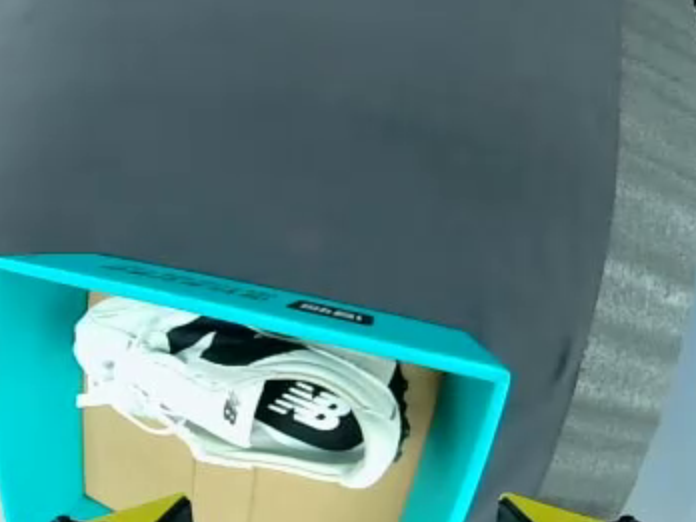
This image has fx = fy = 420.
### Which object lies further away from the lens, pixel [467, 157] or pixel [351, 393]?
Pixel [467, 157]

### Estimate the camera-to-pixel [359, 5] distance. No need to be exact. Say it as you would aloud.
Fourteen inches

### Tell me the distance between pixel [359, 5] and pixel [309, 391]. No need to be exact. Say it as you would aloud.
Fourteen inches

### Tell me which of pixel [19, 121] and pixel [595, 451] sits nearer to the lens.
Pixel [595, 451]

